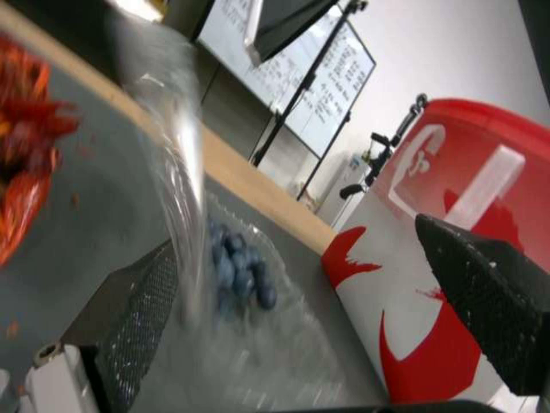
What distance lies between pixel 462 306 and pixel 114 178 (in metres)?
0.275

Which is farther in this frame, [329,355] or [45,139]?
[329,355]

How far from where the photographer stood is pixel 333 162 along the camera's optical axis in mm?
3058

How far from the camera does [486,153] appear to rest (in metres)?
0.325

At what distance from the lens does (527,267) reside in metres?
0.078

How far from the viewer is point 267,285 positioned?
0.279m

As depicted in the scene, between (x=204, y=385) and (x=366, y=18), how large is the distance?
295.0cm

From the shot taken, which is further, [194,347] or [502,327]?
[194,347]

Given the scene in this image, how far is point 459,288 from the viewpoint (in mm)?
92

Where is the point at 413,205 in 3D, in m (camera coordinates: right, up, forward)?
(0.192, 0.003, 0.386)

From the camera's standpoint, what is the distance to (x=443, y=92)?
3.079 meters

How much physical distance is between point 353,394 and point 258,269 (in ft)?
0.466

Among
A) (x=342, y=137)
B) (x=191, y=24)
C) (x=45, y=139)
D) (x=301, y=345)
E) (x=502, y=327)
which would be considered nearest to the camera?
(x=502, y=327)

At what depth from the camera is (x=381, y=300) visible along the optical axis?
386 millimetres

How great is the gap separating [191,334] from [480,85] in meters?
4.122

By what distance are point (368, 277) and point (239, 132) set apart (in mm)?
2416

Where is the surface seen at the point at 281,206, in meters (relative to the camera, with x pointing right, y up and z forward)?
(0.012, 0.003, 0.620)

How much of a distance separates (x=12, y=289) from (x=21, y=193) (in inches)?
1.80

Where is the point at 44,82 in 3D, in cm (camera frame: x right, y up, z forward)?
(-20.6, 8.3, 24.2)

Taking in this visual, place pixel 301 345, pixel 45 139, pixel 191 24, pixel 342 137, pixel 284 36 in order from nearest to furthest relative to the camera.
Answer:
1. pixel 45 139
2. pixel 301 345
3. pixel 284 36
4. pixel 191 24
5. pixel 342 137

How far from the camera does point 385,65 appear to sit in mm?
2816

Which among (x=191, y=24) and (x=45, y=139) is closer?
(x=45, y=139)

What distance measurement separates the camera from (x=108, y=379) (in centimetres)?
6.8
